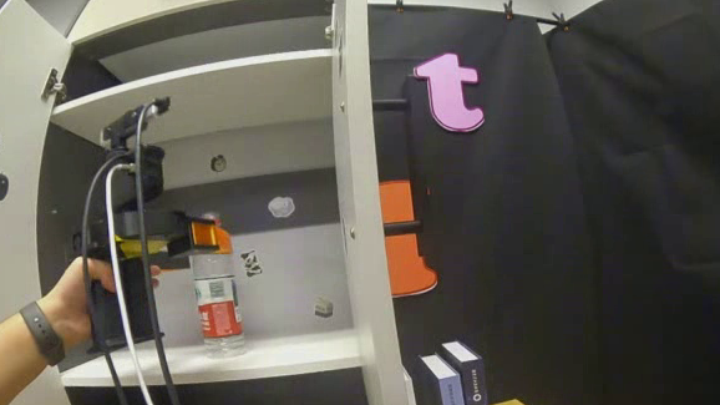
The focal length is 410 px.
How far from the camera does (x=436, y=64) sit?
1.062m

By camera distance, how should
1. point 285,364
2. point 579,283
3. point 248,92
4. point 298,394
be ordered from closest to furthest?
1. point 285,364
2. point 248,92
3. point 298,394
4. point 579,283

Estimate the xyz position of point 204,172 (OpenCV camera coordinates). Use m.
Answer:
(-0.318, -0.079, 0.774)

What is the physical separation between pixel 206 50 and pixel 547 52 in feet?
3.249

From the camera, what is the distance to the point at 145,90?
1.697 ft

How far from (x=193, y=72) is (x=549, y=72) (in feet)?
3.321

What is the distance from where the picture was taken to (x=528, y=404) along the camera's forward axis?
35.09 inches

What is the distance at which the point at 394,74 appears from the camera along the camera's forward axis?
3.431 feet

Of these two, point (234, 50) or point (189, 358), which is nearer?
point (189, 358)

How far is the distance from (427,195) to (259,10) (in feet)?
2.096

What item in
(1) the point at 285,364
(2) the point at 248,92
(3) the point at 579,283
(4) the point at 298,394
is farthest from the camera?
(3) the point at 579,283

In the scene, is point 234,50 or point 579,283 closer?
point 234,50

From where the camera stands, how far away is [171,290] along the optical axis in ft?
2.387

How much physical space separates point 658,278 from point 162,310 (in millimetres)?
1134

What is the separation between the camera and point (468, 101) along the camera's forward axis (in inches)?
41.51

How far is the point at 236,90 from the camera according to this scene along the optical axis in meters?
0.588

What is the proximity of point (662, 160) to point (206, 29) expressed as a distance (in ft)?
3.385

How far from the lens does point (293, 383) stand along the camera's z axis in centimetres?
76.0

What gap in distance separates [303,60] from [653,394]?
1135 mm

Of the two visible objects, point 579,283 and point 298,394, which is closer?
point 298,394

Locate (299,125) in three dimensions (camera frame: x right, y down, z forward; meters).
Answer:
(-0.127, -0.181, 0.802)

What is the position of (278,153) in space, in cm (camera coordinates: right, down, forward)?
(-16.6, -11.4, 79.1)

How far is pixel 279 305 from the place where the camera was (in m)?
0.740
